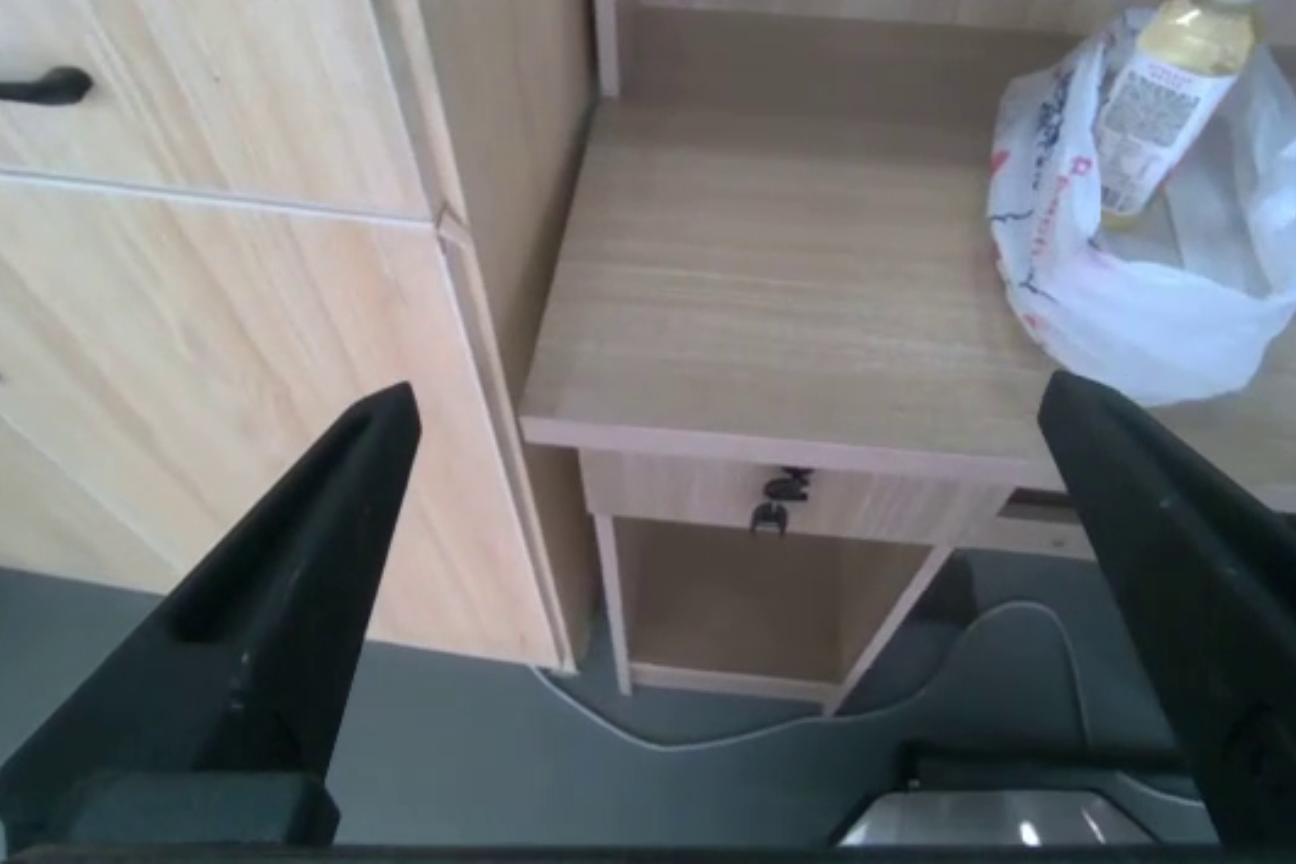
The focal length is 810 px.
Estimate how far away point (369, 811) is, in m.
1.042
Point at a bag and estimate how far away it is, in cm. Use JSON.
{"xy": [1153, 303], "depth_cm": 44.3}
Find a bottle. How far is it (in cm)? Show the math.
Location: (1197, 42)
Endpoints: (1125, 66), (1207, 119)
Span in the image = √((1207 − 1125)² + (119 − 66)²) = 98 px
Actual span ≈ 6.2 cm
Distance = focal length × actual span ÷ span in the image = 810 × 6.2 ÷ 98 = 51.2 cm
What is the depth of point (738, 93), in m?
0.683
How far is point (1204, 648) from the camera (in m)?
0.091
